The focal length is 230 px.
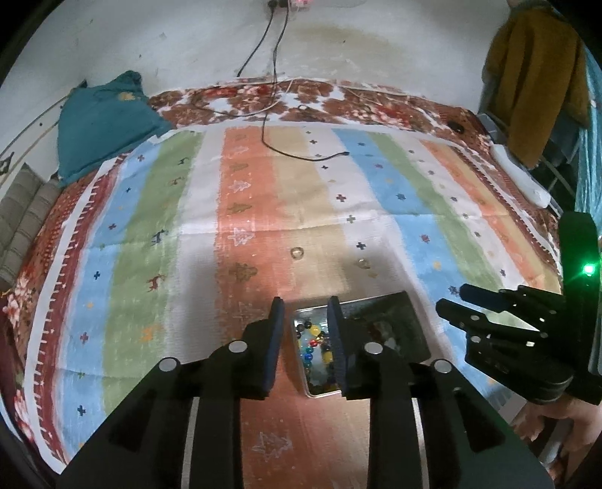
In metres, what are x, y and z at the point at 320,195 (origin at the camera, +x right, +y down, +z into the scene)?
(0.030, -0.103, 0.438)

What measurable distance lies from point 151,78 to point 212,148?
645mm

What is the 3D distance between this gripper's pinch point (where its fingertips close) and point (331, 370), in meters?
0.17

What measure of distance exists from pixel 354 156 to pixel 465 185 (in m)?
0.37

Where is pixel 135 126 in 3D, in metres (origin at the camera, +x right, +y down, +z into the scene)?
(-0.521, -0.375, 0.496)

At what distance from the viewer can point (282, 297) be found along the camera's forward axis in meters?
0.30

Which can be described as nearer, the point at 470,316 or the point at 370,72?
the point at 470,316

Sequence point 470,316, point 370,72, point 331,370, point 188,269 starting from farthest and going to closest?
point 370,72, point 188,269, point 331,370, point 470,316

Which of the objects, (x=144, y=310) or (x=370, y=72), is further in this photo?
(x=370, y=72)

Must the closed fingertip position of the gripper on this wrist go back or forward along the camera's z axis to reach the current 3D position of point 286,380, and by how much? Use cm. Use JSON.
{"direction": "forward", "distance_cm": 10.3}

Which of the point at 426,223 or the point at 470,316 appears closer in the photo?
the point at 470,316

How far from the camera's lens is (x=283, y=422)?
200 millimetres

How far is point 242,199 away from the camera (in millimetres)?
408

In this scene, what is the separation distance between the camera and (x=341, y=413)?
21.4 cm

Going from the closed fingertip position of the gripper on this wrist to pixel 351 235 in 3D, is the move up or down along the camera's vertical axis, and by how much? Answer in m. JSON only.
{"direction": "up", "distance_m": 0.056}

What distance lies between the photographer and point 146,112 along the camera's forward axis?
0.53 metres

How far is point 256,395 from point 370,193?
1.488ft

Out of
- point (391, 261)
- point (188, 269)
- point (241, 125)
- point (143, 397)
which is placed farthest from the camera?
point (241, 125)

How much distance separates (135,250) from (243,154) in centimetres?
32.0

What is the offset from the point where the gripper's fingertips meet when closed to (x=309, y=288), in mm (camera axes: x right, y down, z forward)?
(7, 21, 187)

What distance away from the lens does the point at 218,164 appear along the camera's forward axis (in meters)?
0.47

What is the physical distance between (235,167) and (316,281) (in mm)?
310

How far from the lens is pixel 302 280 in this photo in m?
0.32

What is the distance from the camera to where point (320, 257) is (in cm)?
35.4

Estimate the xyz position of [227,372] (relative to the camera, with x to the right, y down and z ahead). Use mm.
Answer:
(-25, 40, 64)

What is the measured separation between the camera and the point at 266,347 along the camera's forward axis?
80 millimetres

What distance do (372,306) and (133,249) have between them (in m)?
0.38
